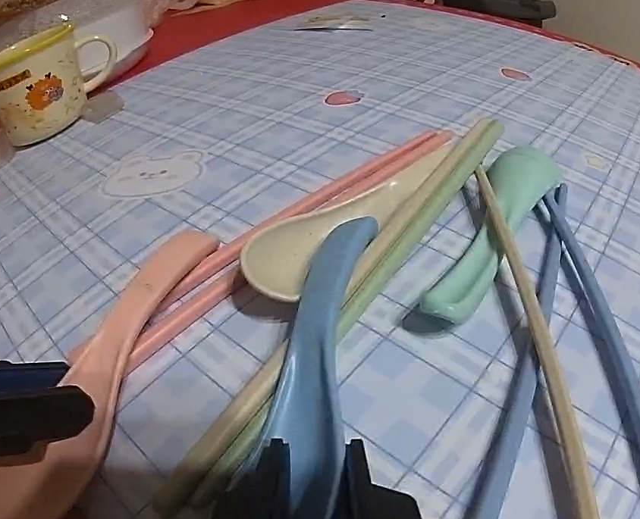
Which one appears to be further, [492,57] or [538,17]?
[538,17]

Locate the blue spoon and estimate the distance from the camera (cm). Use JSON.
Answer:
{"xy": [320, 351], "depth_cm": 14.1}

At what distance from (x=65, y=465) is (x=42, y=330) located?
0.253 feet

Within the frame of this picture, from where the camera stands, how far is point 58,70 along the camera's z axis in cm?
31.0

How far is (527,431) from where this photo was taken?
0.418 feet

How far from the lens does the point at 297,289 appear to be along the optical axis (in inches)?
6.43

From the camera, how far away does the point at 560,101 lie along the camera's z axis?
1.025ft

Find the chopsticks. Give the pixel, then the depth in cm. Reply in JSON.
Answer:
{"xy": [392, 239], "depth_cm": 18.0}

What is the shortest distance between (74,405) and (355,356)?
9.4 cm

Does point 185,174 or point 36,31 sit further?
point 36,31

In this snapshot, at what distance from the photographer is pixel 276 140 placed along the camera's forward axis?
0.903 feet

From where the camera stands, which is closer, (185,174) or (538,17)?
(185,174)

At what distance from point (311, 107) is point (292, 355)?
216 millimetres

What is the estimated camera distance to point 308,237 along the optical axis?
0.605 ft

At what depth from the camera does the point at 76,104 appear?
34.4 centimetres

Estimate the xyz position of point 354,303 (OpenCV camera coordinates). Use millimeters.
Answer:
(12, 15, 164)

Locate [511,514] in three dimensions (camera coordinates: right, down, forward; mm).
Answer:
(55, 69, 109)

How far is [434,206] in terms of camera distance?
0.628 feet

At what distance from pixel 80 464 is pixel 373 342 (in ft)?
0.349
